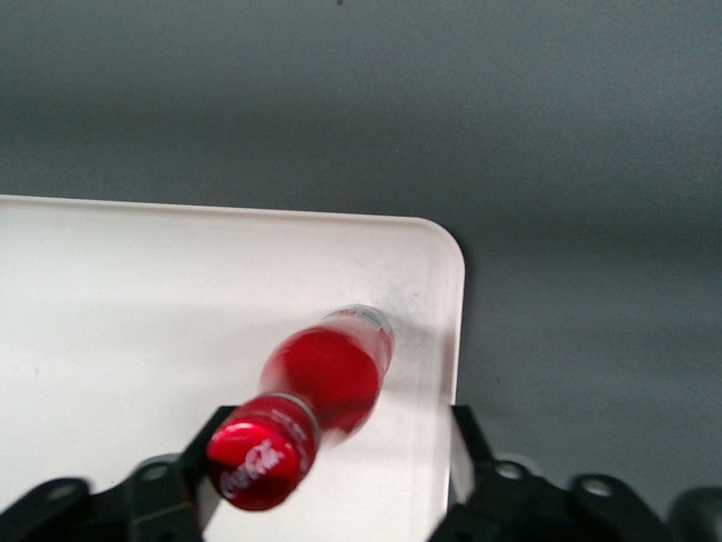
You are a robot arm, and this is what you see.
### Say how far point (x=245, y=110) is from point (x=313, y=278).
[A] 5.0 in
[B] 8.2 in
[A]

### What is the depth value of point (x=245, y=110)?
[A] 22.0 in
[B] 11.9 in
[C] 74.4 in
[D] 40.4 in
[B]

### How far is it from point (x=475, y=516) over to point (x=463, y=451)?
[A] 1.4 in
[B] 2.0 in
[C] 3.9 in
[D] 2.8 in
[A]

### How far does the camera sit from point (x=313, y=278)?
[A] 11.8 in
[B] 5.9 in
[A]

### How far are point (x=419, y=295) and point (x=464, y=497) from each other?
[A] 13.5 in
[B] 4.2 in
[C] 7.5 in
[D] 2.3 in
[C]

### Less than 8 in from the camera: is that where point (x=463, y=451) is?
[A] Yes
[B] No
[A]

